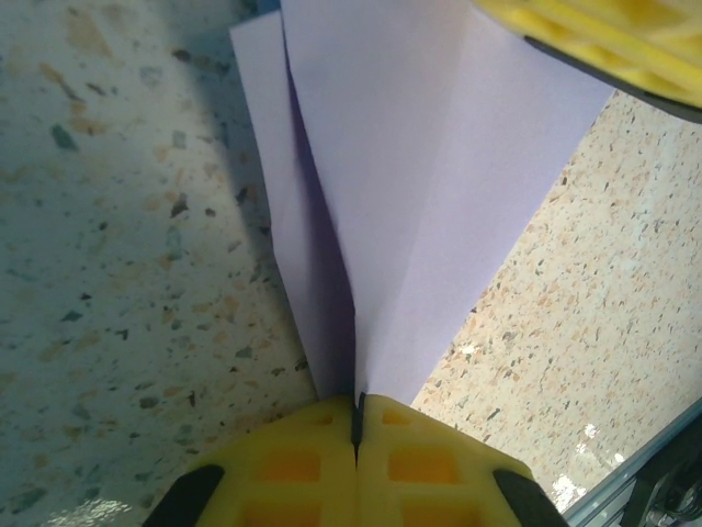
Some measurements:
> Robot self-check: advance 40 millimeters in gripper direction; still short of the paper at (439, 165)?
No
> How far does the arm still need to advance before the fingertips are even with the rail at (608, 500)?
9.2 centimeters
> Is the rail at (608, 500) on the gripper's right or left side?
Right
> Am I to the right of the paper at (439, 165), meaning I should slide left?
No
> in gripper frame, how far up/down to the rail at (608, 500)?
16.2 centimeters down
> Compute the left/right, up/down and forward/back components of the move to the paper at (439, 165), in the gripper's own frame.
1.6 centimeters to the right; 5.2 centimeters up; 1.5 centimeters forward
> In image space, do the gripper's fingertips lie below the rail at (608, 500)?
No
